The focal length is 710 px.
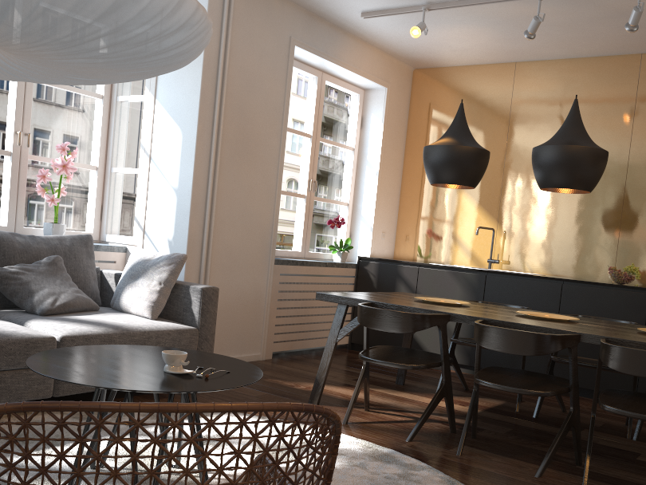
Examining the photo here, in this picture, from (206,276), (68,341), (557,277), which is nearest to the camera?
(68,341)

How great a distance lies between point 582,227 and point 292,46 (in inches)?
114

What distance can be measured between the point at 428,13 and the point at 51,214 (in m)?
49.3

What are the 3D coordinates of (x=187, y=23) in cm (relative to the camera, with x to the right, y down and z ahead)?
(-39, -63, 206)

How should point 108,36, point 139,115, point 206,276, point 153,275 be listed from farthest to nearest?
point 139,115
point 206,276
point 153,275
point 108,36

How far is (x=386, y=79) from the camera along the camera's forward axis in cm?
677

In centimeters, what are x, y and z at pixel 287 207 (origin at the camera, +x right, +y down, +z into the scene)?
(-257, -255, 5134)

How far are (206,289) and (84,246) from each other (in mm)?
940

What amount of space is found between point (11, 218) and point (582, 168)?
144 inches

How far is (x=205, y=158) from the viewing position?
4.93 m

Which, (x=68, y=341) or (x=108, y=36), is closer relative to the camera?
(x=108, y=36)

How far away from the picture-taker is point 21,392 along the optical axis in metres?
3.28

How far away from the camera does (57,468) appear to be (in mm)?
2690

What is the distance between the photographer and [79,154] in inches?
2023

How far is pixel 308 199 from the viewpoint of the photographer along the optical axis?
6.31 m

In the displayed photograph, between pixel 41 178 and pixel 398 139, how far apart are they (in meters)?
3.50

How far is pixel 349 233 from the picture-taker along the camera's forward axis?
690 centimetres

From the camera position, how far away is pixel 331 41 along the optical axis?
6014 millimetres

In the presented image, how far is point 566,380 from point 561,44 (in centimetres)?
337

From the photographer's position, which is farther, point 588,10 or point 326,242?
point 326,242

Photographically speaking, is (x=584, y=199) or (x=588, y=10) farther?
(x=584, y=199)

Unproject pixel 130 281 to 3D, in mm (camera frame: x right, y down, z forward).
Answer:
(-1180, 238, 4312)

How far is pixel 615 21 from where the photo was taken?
5.23m
